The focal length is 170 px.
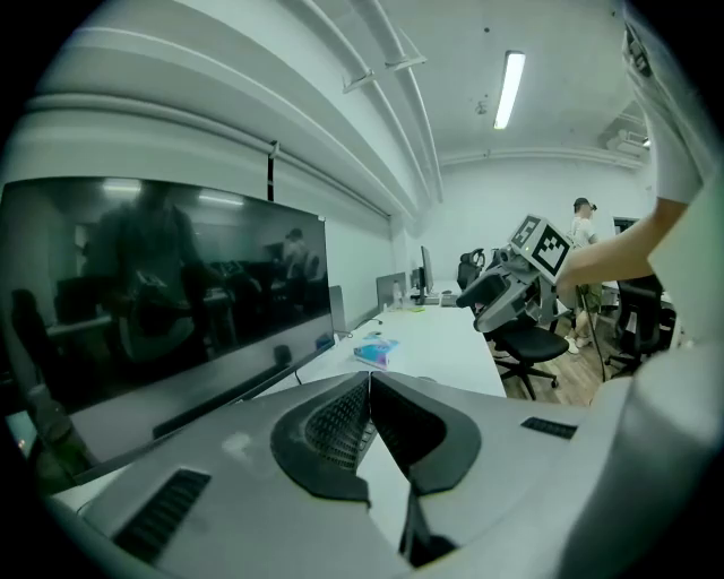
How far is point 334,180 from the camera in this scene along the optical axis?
1.111 meters

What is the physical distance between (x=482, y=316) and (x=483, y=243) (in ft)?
9.421

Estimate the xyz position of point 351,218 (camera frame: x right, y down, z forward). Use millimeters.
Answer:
(-110, -589, 1351)

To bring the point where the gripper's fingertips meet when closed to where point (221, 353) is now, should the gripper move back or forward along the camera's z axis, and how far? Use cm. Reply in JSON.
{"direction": "forward", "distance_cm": 10.0}

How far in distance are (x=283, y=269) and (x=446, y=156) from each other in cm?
326.1

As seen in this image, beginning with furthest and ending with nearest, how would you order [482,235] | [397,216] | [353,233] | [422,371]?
[482,235]
[397,216]
[353,233]
[422,371]

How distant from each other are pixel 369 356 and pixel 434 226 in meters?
2.791

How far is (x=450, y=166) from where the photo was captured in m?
2.378

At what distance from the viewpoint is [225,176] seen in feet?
1.645

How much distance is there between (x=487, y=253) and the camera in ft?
7.770

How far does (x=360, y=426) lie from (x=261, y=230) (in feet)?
1.081

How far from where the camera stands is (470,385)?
0.355 meters

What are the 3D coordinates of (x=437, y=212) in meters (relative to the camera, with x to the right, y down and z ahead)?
(1.236, -1.326, 2.635)

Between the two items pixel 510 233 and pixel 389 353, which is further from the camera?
pixel 510 233

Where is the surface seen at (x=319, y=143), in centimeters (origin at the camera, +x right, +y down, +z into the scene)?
(-24.1, -78.8, 73.4)

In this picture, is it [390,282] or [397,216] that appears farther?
[397,216]

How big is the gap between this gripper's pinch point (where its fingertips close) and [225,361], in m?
0.258

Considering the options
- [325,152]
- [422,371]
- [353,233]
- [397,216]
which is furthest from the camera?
[397,216]

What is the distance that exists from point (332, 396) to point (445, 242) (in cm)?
304.3

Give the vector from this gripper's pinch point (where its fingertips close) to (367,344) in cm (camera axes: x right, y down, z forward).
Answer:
(0.0, 12.3, 42.4)

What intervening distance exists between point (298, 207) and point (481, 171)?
3.038 meters

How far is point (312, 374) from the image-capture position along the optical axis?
1.598 feet

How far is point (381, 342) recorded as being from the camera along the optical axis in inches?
20.91

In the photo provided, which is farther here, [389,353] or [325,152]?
[325,152]

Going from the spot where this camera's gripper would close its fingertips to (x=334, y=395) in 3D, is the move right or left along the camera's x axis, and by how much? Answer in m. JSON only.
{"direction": "left", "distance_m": 0.023}

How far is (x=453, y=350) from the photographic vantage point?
543 millimetres

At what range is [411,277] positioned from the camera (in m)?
2.227
